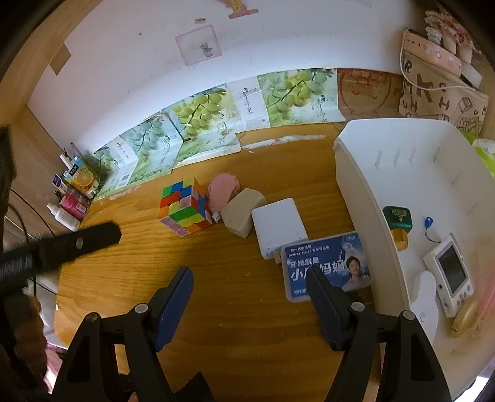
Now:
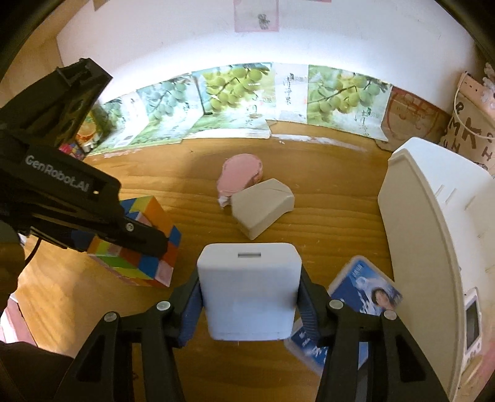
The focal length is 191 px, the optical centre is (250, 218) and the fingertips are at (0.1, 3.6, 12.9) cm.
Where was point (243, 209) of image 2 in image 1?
[230, 219]
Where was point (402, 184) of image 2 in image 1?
[344, 167]
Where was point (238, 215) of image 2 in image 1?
[228, 224]
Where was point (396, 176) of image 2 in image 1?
[340, 160]
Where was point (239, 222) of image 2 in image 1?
[231, 228]
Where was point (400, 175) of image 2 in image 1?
[342, 159]
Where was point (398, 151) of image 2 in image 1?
[336, 140]
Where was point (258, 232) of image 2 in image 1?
[247, 231]
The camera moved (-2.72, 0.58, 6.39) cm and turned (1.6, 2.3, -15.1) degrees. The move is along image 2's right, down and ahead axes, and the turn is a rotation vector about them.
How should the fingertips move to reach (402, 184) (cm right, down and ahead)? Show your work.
Match in image 1: (344, 167)
Lens distortion: too large to triangulate
Depth by eye ≈ 12.8 cm
Right of the camera ≈ 13.4 cm
Down from the camera ≈ -3.0 cm
Offset = (right, down, depth) − fingertips = (13.4, -3.0, 12.8) − (0.1, 3.6, 12.9) = (13.3, -6.6, -0.1) cm
Would the fingertips close on that exact spot? no
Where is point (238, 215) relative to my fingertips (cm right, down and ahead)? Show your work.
Match in image 1: (228, 224)
Lens distortion: small
Without the rotation = (228, 224) rotated by (-1.6, -2.3, 15.1) degrees = (219, 222)
Shift in x = 219 − 238 = -19 px
Pixels from centre = 219 − 250 = -31 px
Depth = (focal length × move right − pixels from centre × move ahead) / shift = (191 × (-2.72) − (-31) × 6.39) / (-19) = (-519.52 − (-198.09)) / (-19) = -321.43 / (-19) = 16.9 cm
Right of the camera = (x − centre x) × depth / focal length = (238 − 250) × 16.9 / 191 = -1.1 cm
Down from the camera = (y − centre y) × depth / focal length = (215 − 218) × 16.9 / 191 = -0.3 cm
Offset = (right, down, depth) − fingertips = (-1.1, -0.3, 16.9) − (0.1, 3.6, 12.9) = (-1.2, -3.9, 4.0) cm
Would the fingertips close on that exact spot? no
